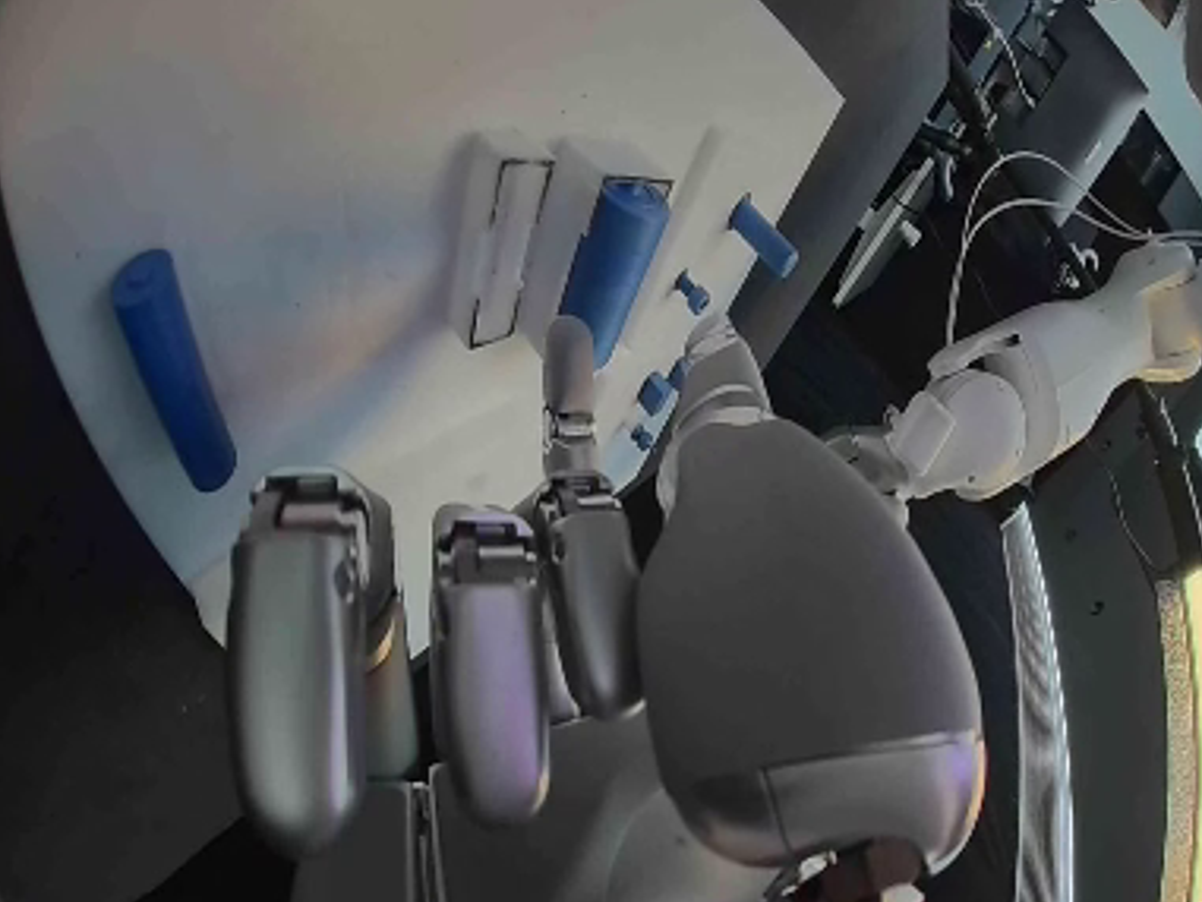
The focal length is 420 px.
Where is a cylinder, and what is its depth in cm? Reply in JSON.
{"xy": [607, 266], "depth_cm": 13.8}
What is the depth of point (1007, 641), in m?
1.965
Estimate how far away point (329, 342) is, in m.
0.100
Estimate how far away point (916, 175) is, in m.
1.294
